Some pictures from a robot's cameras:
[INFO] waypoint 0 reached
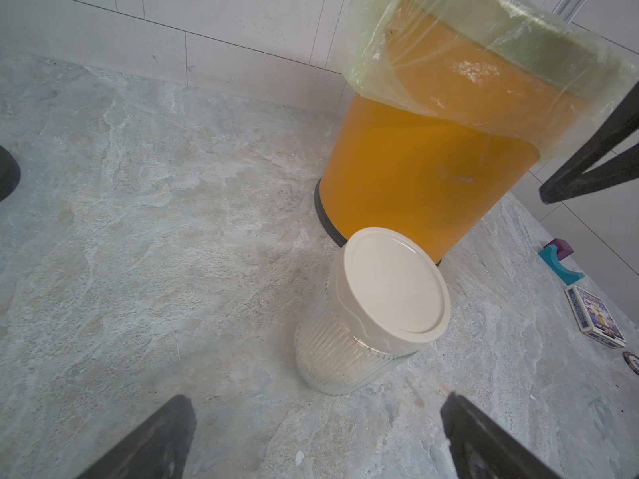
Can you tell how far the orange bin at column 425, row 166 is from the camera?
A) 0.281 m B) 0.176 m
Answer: A)
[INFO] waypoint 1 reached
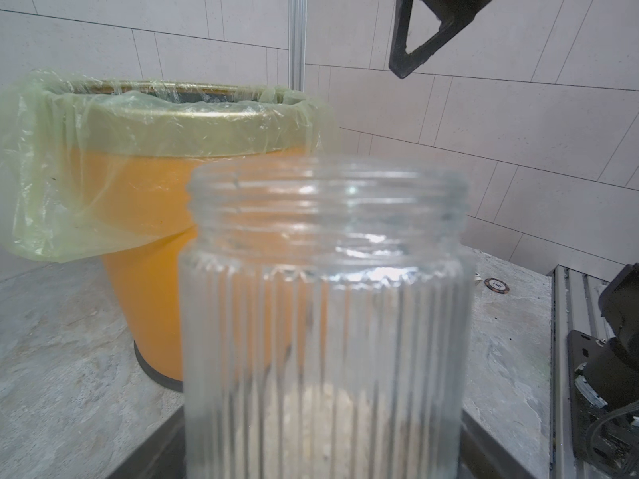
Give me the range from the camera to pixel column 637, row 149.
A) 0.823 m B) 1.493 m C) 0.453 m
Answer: C)
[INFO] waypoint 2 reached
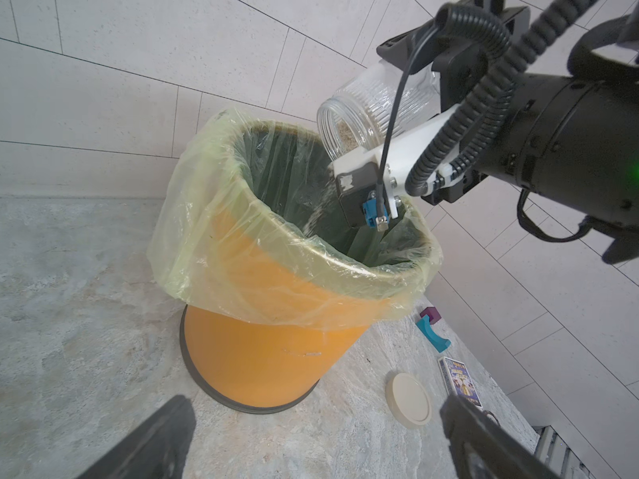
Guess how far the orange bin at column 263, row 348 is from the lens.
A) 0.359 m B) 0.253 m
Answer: B)
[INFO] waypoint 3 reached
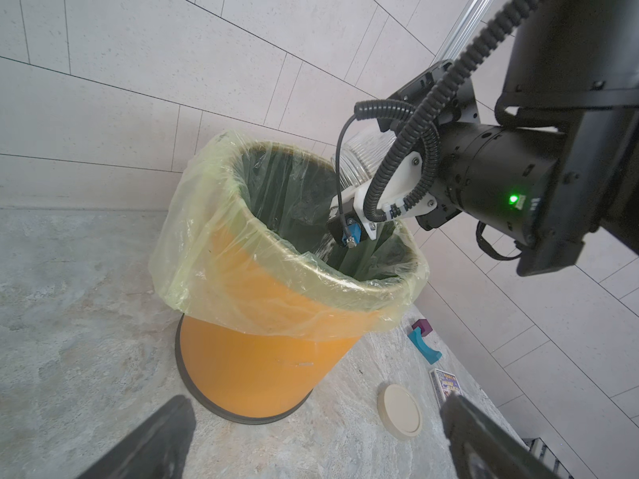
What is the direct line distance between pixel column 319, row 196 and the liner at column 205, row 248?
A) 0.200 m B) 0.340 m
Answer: A)
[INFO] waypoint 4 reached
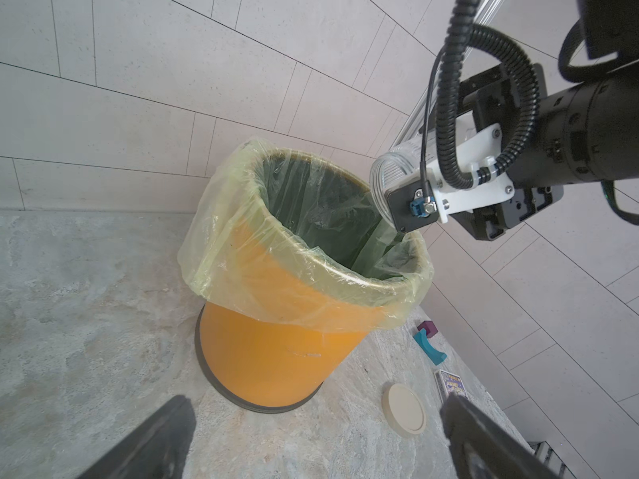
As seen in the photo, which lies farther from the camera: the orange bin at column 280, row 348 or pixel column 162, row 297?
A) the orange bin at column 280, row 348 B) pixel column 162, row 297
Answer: B)
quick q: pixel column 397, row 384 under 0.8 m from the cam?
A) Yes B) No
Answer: A)
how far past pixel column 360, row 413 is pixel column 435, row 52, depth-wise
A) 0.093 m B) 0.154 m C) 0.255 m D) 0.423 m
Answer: C)
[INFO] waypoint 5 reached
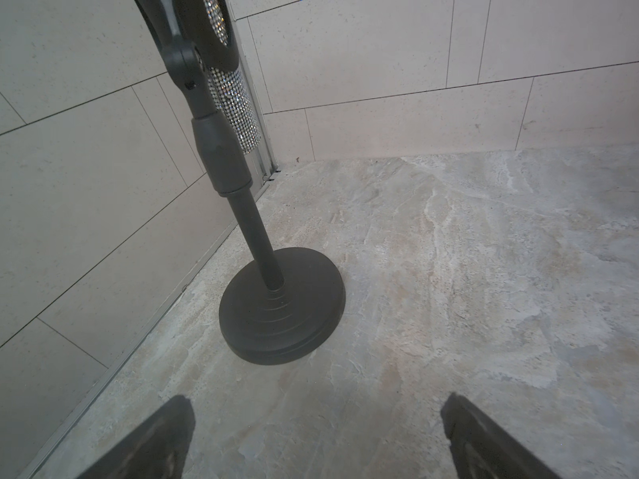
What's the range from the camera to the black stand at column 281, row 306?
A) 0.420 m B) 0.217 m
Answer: B)
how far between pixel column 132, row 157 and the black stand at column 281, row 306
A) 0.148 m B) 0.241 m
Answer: B)
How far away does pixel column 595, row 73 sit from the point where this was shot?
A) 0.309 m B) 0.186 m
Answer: A)
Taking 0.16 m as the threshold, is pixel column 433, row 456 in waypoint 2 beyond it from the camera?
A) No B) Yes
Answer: B)
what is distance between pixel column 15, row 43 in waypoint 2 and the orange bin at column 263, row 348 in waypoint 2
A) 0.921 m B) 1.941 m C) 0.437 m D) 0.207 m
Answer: C)
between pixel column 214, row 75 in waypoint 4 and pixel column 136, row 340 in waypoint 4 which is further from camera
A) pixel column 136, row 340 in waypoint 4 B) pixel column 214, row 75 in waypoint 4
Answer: B)
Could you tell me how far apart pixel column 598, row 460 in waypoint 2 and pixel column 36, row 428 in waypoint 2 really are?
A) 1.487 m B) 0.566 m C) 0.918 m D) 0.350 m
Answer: C)
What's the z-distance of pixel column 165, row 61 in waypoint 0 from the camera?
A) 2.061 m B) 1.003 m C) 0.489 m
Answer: C)
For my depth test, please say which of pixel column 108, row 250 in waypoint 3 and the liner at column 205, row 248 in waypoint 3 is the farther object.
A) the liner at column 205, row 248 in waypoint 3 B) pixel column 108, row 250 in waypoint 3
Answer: B)
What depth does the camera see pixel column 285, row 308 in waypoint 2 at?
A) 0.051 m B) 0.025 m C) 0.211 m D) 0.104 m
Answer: C)
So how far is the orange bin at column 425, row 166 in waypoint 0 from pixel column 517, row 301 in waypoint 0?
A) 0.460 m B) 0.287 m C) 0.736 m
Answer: B)
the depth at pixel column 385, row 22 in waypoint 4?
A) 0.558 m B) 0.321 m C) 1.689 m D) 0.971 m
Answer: A)
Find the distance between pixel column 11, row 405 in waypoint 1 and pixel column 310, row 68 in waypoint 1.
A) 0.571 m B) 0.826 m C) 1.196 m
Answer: B)
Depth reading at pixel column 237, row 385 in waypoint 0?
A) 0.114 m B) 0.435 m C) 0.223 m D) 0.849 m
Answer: C)
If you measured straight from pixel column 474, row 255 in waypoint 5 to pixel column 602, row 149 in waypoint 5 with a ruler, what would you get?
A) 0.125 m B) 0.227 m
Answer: B)
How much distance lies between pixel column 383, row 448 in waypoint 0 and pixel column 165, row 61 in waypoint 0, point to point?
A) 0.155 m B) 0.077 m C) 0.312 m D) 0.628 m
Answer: D)
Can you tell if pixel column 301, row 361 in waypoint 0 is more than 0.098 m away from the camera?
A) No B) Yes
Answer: B)
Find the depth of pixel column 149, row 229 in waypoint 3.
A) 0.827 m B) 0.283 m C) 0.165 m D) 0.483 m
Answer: D)
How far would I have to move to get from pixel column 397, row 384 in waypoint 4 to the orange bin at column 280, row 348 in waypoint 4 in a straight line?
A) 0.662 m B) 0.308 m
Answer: B)
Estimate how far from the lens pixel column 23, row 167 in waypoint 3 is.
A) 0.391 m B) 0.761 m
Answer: A)
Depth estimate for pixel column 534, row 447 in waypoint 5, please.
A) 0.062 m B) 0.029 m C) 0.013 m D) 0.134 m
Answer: D)
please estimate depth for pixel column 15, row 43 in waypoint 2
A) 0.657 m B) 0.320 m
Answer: B)
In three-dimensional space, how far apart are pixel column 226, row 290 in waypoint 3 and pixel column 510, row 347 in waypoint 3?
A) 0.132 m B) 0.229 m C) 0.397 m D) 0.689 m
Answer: D)
